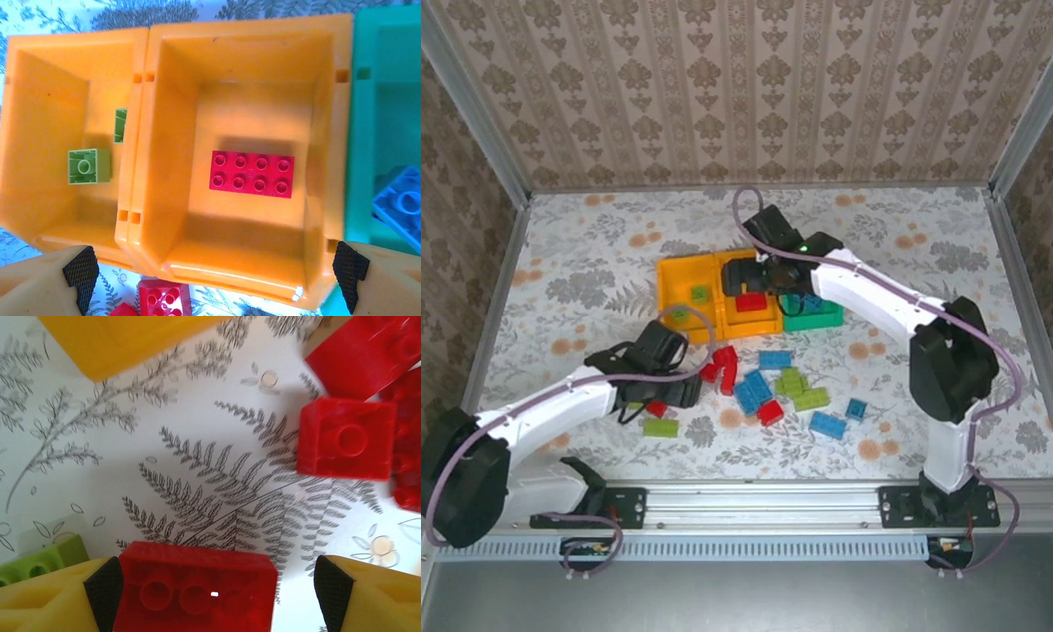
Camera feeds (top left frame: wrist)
[INFO] forward gap from the gripper tips along the tool axis to the light blue brick located at (401,205) (centimeters): 5.1
[INFO] the light blue brick located at (401,205) offset left or right of the fingertips (centimeters; use signs: + is left): -10.8
